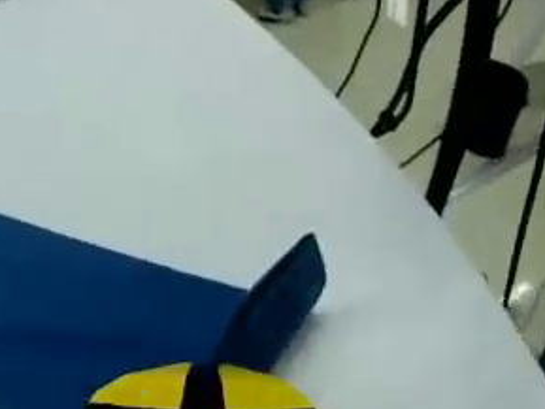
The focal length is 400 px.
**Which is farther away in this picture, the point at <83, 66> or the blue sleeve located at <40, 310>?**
point at <83, 66>

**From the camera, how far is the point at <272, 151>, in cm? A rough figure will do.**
25

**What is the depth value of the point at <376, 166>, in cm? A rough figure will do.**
24

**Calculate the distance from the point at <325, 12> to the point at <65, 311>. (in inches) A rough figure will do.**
99

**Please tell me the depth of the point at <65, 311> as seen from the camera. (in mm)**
178

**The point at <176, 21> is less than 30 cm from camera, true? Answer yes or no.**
No

